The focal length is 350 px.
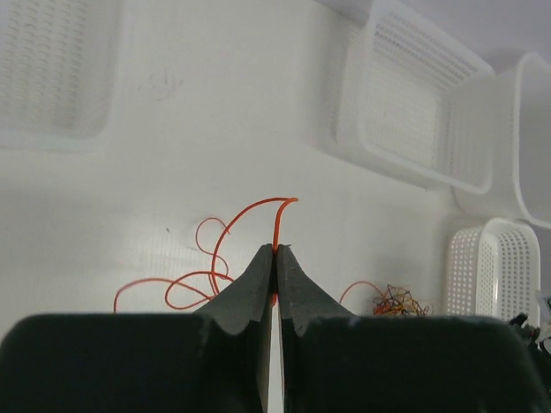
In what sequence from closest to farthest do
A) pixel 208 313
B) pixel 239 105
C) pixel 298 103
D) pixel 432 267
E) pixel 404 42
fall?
pixel 208 313 → pixel 239 105 → pixel 298 103 → pixel 404 42 → pixel 432 267

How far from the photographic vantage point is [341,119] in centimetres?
59.1

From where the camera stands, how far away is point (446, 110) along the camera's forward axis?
2.441 feet

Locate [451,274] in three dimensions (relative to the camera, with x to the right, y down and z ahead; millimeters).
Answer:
(371, 144, 719)

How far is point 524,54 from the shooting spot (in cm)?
67.7

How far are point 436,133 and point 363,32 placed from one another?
31.5 centimetres

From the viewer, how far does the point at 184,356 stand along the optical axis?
31 millimetres

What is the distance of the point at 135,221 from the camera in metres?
0.447

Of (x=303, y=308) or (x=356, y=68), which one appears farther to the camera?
(x=356, y=68)

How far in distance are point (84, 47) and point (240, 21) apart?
0.760 feet

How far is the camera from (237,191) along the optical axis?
517 millimetres

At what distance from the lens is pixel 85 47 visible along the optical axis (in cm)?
42.3

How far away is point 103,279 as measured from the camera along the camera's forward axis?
1.395 feet

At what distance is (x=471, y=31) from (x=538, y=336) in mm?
529

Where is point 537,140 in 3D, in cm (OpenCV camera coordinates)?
(64.3, -16.1, 83.8)

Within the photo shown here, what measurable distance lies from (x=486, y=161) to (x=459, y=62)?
0.199 meters

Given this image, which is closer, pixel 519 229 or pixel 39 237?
pixel 39 237

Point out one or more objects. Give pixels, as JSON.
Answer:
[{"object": "single red strand", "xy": [217, 240]}]
